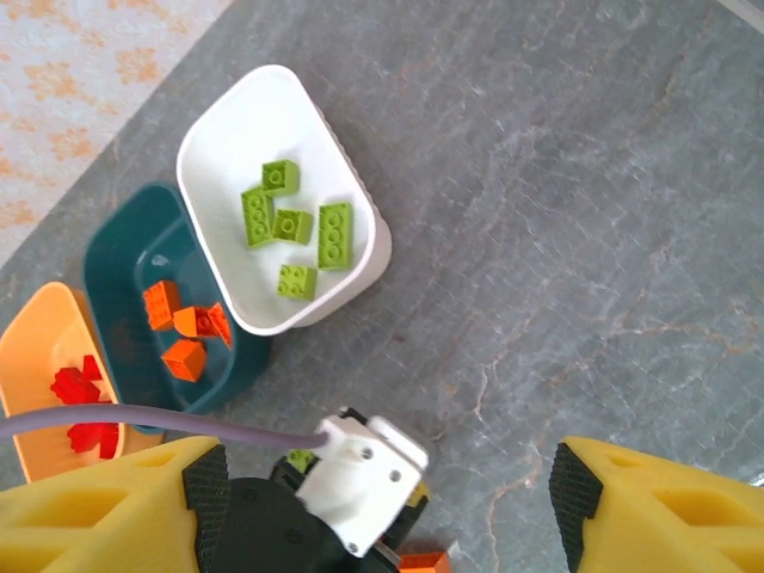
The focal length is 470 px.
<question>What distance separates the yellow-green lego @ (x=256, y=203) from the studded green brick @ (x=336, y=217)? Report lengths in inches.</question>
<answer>4.0</answer>
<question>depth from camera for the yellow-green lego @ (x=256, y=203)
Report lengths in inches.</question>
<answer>19.4</answer>
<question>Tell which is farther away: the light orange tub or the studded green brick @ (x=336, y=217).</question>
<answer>light orange tub</answer>
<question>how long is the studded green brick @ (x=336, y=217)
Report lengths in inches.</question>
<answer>2.5</answer>
